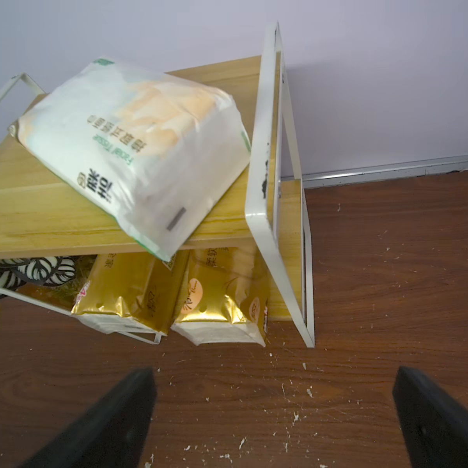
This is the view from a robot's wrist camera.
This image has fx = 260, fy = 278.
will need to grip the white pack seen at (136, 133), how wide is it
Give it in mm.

roughly 76 millimeters

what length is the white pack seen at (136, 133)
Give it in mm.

roughly 118 millimeters

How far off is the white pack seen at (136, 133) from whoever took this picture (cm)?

roughly 12.4 centimeters

